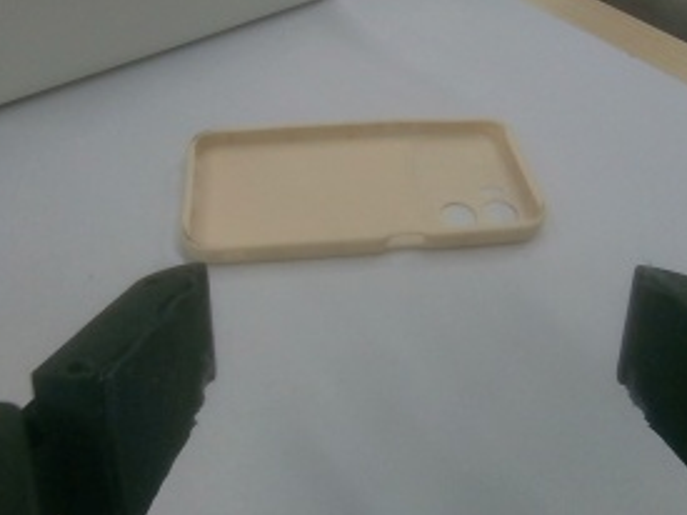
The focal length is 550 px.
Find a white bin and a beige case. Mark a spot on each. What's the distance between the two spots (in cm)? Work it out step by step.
White bin: pixel (76, 11), depth ≈ 28.2 cm
Beige case: pixel (350, 186), depth ≈ 27.1 cm
Gap across the image ≈ 17.1 cm
Depth gap = 28.2 - 27.1 = 1.1 cm
Distance = √(gap across the image² + depth gap²) = √(17.1² + 1.1²) = 17.1 cm
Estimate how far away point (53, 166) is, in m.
0.267
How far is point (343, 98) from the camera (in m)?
0.315
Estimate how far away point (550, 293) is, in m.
0.239
